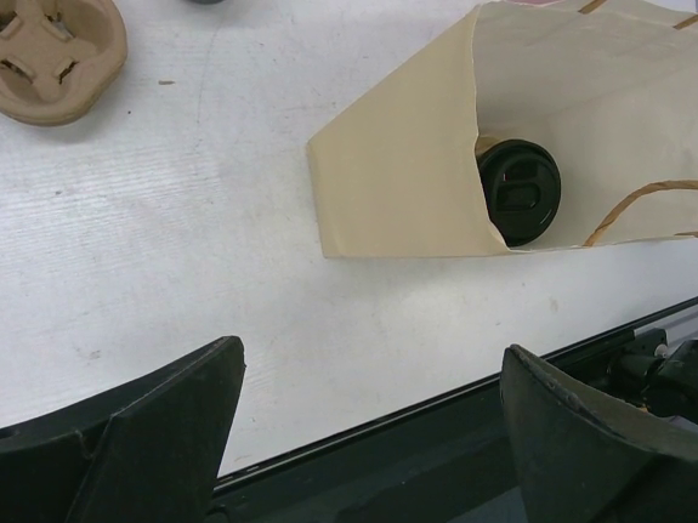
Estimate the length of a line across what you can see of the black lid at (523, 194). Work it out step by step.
Actual size ~ 8.6 cm
Edges: (511, 140), (534, 239)
Apparent size = sqrt((534 - 511)**2 + (239 - 140)**2) = 102 px
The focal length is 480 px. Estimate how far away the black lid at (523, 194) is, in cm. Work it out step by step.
Distance = focal length * actual size / apparent size = 480 * 8.6 / 102 = 40.5 cm
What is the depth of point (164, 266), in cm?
40.2
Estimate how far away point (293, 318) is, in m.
0.45
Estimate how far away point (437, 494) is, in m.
0.54
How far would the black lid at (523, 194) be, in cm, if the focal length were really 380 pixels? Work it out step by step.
Distance = focal length * actual size / apparent size = 380 * 8.6 / 102 = 32.0 cm
